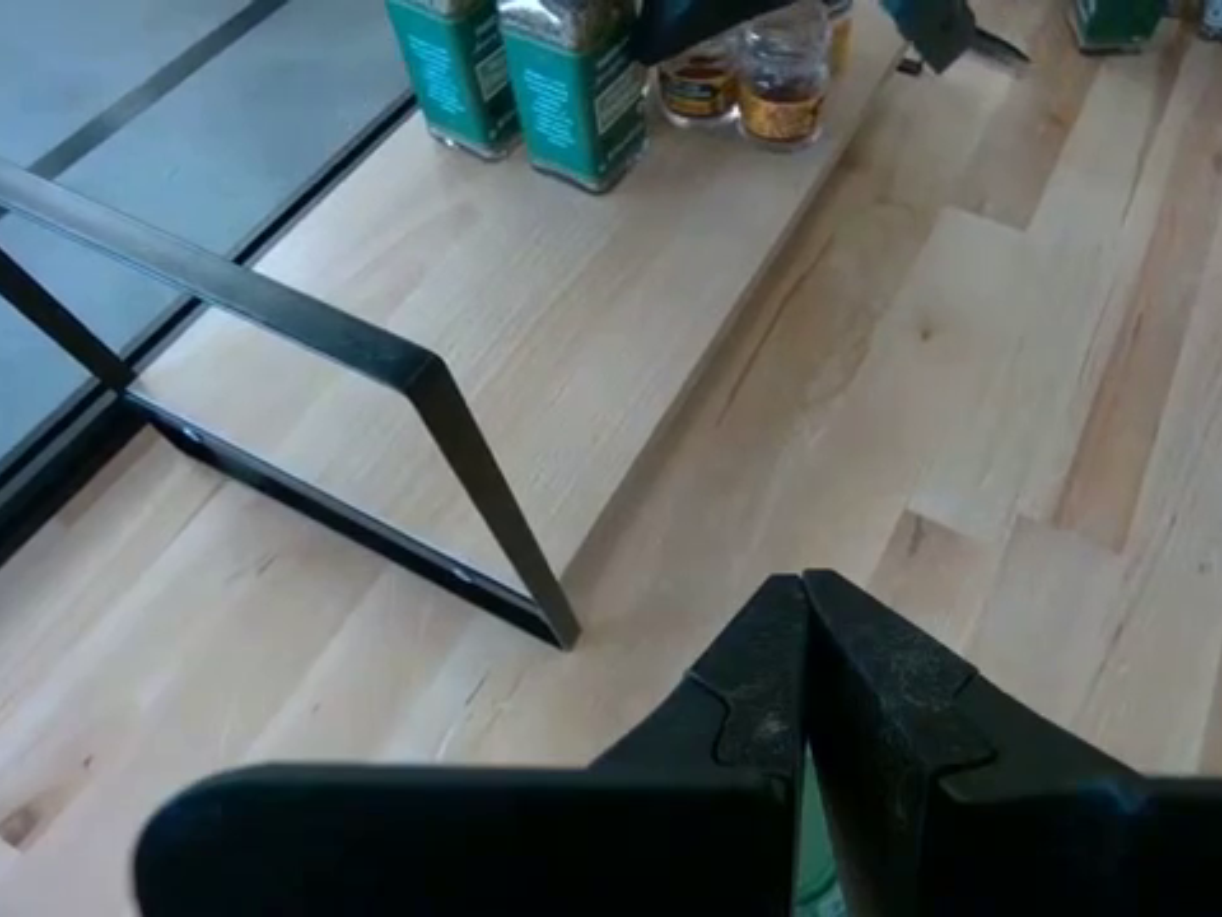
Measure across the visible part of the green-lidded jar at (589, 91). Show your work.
Physical span ≈ 5.3 cm
Endpoints: (517, 101), (643, 84)
Span in pixels = √((643 - 517)² + (101 - 84)²) = 127 px
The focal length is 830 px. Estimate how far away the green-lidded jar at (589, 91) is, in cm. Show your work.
Depth = focal length · physical span / span in pixels = 830 · 5.3 / 127 = 34.6 cm
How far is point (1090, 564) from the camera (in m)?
0.333
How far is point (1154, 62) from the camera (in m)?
0.500
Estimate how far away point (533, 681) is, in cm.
30.9
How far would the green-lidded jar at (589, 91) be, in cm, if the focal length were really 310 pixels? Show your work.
Depth = focal length · physical span / span in pixels = 310 · 5.3 / 127 = 12.9 cm
